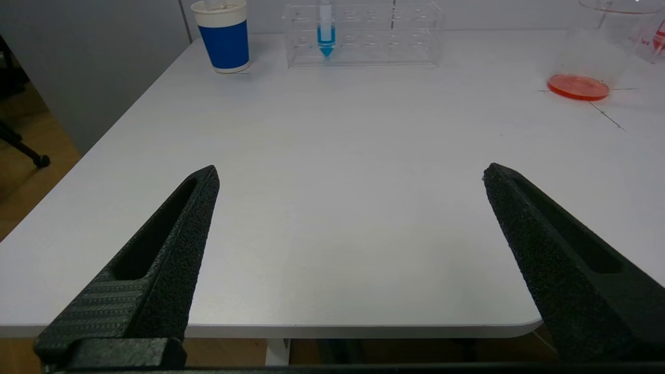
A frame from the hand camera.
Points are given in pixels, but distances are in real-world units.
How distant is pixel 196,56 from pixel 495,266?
556mm.

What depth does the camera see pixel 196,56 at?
573mm.

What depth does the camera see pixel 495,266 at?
246mm.

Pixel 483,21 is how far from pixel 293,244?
618mm.

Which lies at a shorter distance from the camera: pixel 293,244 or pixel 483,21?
Pixel 293,244.

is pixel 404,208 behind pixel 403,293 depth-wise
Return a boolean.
True

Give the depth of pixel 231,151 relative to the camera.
365mm.

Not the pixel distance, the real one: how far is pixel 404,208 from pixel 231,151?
195mm.

